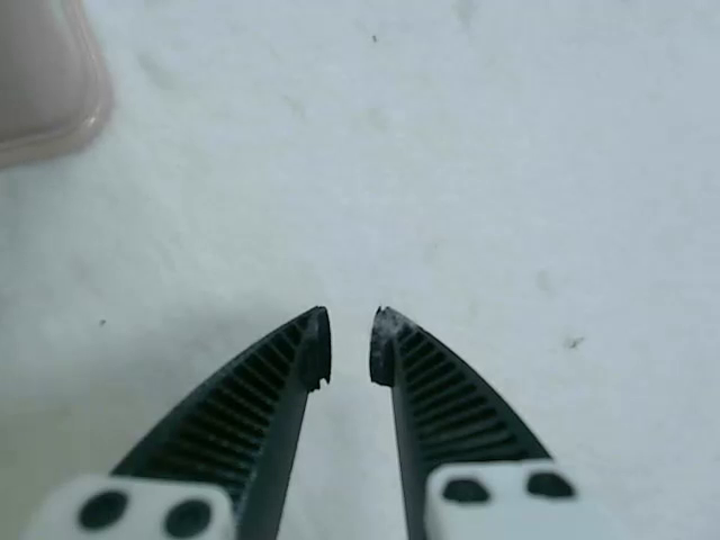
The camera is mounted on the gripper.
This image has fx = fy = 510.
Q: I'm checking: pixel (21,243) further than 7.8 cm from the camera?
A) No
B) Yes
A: B) Yes
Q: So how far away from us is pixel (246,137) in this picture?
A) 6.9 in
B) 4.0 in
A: A) 6.9 in
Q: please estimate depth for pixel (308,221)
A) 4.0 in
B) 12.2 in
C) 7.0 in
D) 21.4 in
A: C) 7.0 in
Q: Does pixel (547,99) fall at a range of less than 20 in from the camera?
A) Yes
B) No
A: A) Yes
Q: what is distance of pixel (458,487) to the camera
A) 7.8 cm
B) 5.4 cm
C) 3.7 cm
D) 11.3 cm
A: A) 7.8 cm
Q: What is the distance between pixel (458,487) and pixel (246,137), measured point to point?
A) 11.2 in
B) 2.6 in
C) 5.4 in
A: C) 5.4 in
